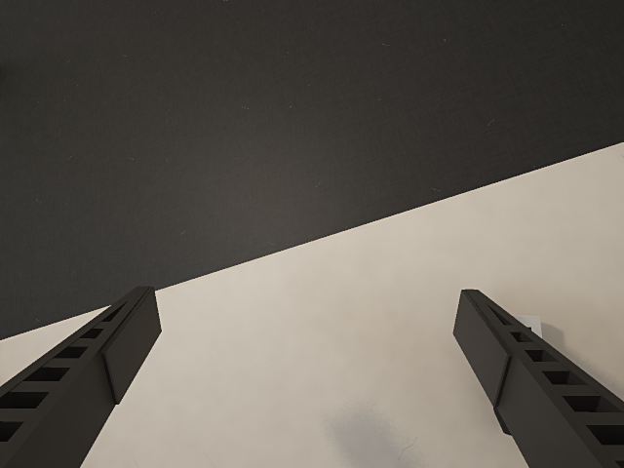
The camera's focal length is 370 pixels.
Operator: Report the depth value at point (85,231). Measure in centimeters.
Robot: 106.2 centimeters, roughly.
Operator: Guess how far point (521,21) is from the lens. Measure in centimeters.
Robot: About 76.1 centimeters from the camera.
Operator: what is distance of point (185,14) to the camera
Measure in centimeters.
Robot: Somewhere near 111.3 centimeters.
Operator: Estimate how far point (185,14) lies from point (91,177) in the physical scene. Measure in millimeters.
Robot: Around 563 millimeters, point to point.
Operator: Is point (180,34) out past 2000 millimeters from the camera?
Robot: no
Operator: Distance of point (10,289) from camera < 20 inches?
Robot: no
